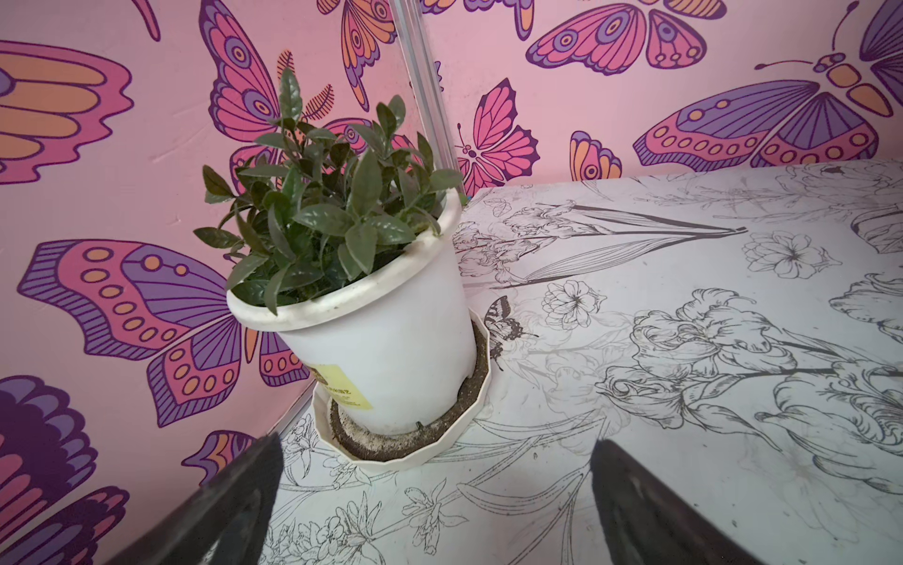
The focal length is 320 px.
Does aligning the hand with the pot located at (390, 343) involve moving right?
No.

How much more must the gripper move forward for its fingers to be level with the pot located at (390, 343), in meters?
0.090 m in the pointing direction.

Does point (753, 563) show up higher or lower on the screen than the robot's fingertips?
In the photo, point (753, 563) appears lower than the robot's fingertips.

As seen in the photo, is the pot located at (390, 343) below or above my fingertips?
The pot located at (390, 343) appears above the fingertips in the photo.

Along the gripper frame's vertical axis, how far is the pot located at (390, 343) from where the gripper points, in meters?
You'd move 0.030 m down.

